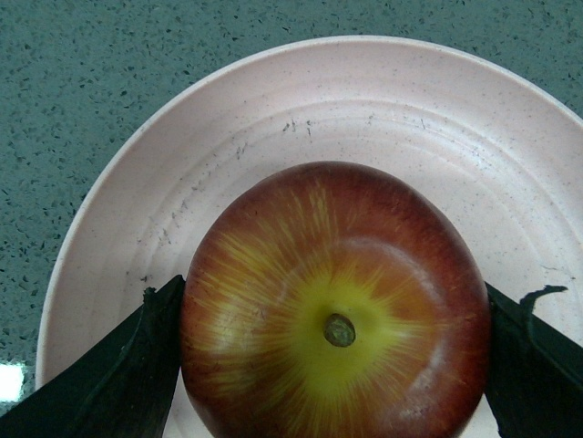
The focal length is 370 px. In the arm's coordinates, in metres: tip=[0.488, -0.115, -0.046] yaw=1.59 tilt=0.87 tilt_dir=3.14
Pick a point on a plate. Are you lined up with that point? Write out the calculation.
Plate: pixel (432, 114)
Where the gripper would land if lowered vertically: (327, 290)
Offset right in the image ≈ 0.051 m
Offset up in the image ≈ 0.080 m
Image right, in the arm's axes = (cos(yaw), sin(yaw)) = (cos(1.59), sin(1.59)) = (-0.019, 1.000)
Image up, in the arm's axes = (-sin(yaw), cos(yaw)) = (-1.000, -0.019)
Move = offset right * image right + offset up * image up = 0.051 * (-0.019, 1.000) + 0.080 * (-1.000, -0.019) = (-0.081, 0.049) m
New position = tip + move = (0.488, -0.115) + (-0.081, 0.049) = (0.407, -0.066) m
Length of the move = sqrt((-0.081)^2 + 0.049^2) = 0.095 m
Lined up (within 0.02 m)? 0.095 >= 0.02, so no
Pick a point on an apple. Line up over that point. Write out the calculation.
Apple: pixel (334, 317)
Where the gripper would land if lowered vertically: (327, 290)
Offset right in the image ≈ -0.002 m
Offset up in the image ≈ -0.009 m
Image right, in the arm's axes = (cos(yaw), sin(yaw)) = (cos(1.59), sin(1.59)) = (-0.019, 1.000)
Image up, in the arm's axes = (-sin(yaw), cos(yaw)) = (-1.000, -0.019)
Move = offset right * image right + offset up * image up = -0.002 * (-0.019, 1.000) + (-0.009) * (-1.000, -0.019) = (0.009, -0.002) m
New position = tip + move = (0.488, -0.115) + (0.009, -0.002) = (0.497, -0.117) m
Length of the move = sqrt(0.009^2 + (-0.002)^2) = 0.009 m
Lined up before moving (within 0.02 m)? 0.009 < 0.02, so yes
